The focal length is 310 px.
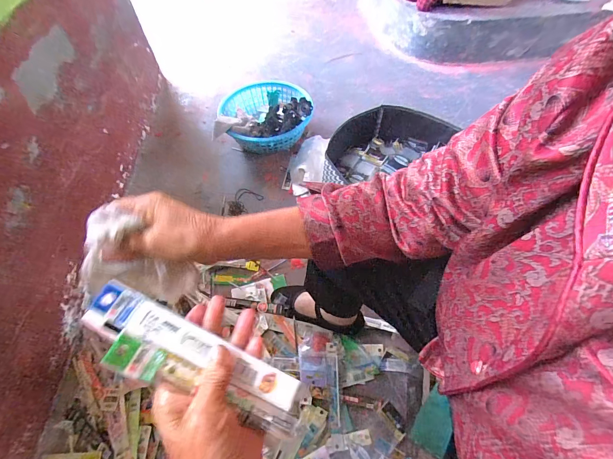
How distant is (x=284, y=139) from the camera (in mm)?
1042

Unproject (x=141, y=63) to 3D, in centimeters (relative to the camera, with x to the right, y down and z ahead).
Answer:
(-64.1, -64.6, 120.7)

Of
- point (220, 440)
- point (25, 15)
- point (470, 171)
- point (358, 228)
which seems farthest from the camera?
point (25, 15)

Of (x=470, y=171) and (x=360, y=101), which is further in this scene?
(x=360, y=101)

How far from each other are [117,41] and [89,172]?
0.530 metres

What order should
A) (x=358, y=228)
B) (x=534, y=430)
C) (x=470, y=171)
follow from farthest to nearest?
(x=358, y=228) > (x=470, y=171) > (x=534, y=430)

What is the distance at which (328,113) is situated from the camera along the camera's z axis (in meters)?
1.210

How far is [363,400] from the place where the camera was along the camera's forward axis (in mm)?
668

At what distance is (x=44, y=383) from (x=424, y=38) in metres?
1.743

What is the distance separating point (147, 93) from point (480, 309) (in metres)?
1.399

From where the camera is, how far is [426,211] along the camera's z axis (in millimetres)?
285

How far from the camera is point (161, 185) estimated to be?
1.059 metres

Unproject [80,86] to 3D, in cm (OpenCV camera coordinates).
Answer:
(-63.1, -40.0, 86.9)

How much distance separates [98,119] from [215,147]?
37.2 centimetres

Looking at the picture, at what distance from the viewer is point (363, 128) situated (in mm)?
982

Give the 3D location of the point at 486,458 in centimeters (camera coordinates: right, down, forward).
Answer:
(12.3, 15.6, 21.1)

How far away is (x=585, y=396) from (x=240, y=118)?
1.085 m

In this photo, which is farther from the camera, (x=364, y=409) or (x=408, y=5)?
(x=408, y=5)

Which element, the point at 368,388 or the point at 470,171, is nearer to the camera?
the point at 470,171

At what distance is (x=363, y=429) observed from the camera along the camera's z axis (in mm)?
638

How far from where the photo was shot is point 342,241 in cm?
31.7

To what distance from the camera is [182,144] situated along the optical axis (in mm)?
1204

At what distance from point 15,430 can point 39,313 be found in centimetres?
22.8
